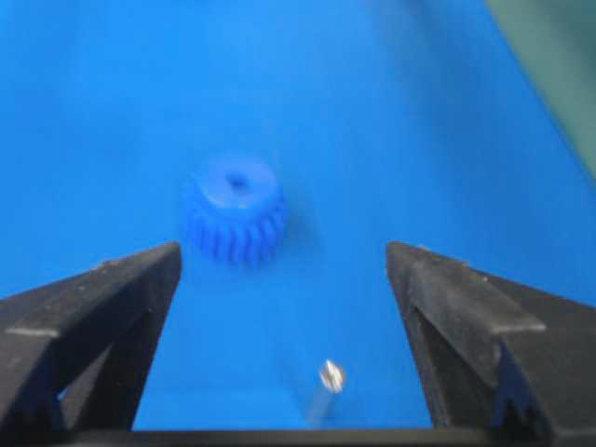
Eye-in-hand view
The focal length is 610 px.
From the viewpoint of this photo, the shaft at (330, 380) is 30.6 centimeters away.
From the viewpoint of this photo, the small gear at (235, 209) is 35.5 centimeters away.
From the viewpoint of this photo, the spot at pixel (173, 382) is 31.9 centimeters away.
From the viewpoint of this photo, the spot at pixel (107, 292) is 10.8 centimeters away.
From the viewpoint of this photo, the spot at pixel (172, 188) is 41.8 centimeters away.
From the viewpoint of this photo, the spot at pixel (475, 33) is 65.0 centimeters away.
